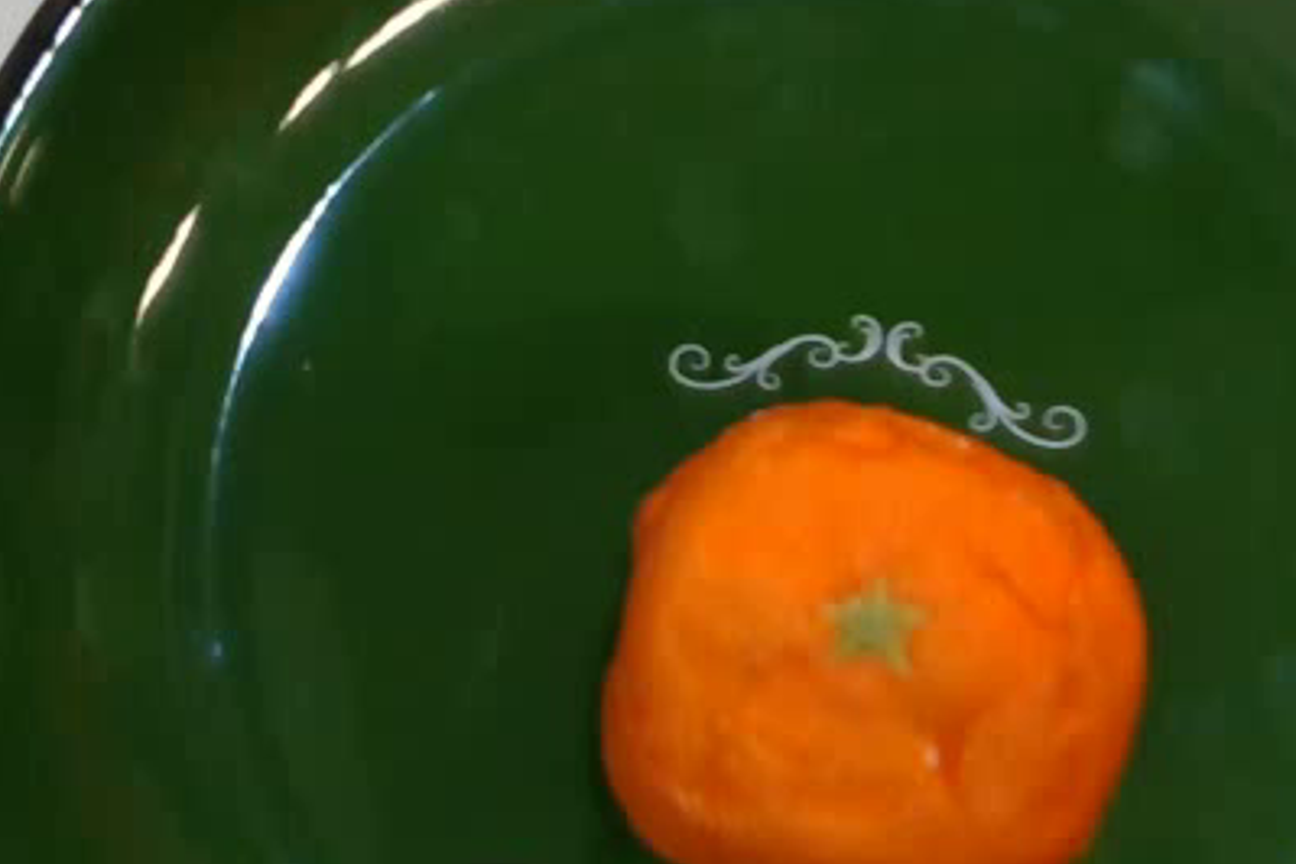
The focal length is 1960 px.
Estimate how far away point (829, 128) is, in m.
0.265
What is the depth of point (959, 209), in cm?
26.3
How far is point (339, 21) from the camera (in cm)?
26.5
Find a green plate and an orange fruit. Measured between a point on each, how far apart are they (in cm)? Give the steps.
Green plate: pixel (453, 154), depth ≈ 26.7 cm
Orange fruit: pixel (872, 699), depth ≈ 20.6 cm
Difference across the image ≈ 8.6 cm
Depth difference = 26.7 - 20.6 = 6.1 cm
Total distance = sqrt(difference across the image^2 + depth difference^2) = sqrt(8.6^2 + 6.1^2) = 10.5 cm
